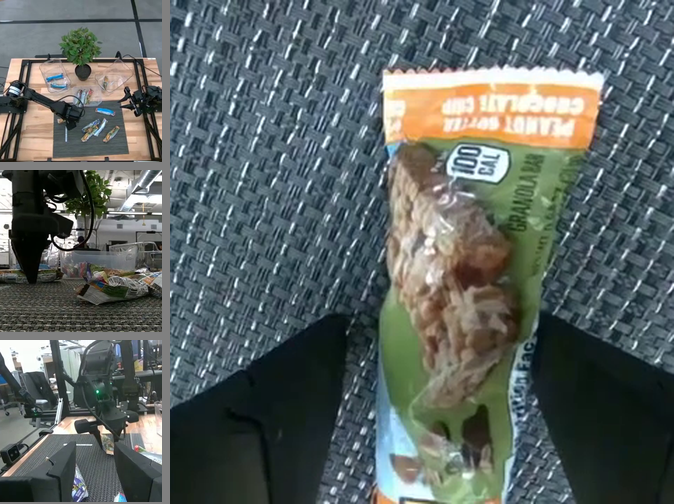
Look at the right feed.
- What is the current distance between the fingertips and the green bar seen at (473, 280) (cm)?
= 2.8
